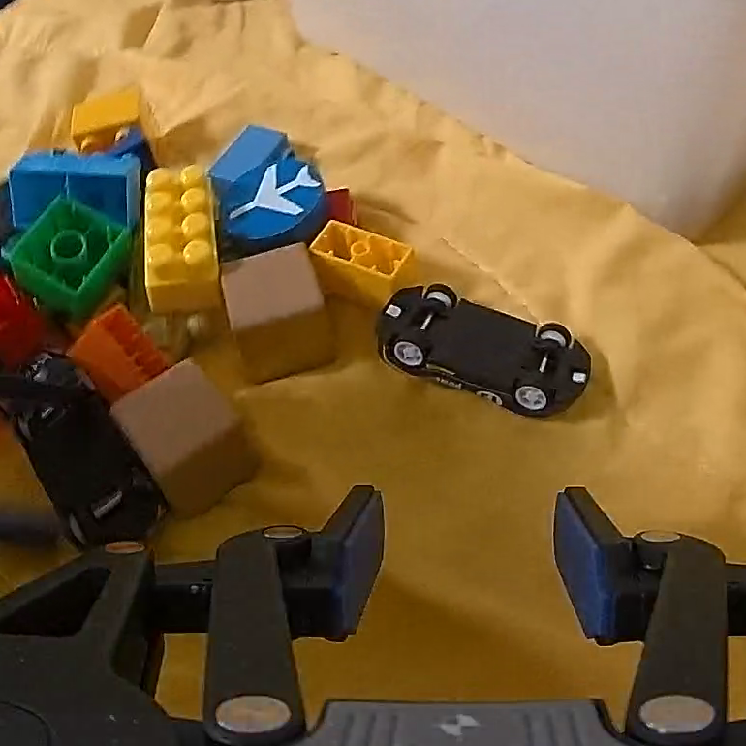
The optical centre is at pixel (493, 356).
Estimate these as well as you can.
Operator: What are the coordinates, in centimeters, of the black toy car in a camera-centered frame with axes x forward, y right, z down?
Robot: (21.0, 0.3, 0.4)
